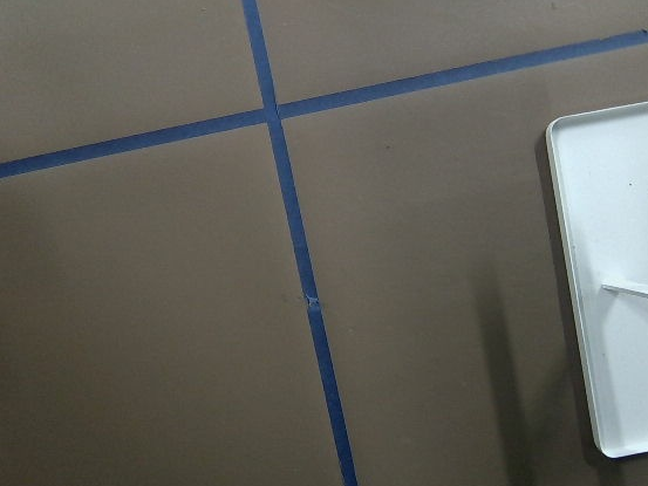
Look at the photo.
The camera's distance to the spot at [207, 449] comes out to 38.6 cm.
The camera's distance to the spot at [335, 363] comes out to 38.6 cm.
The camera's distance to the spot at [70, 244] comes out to 38.1 cm.
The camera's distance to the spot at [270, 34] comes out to 37.9 cm.
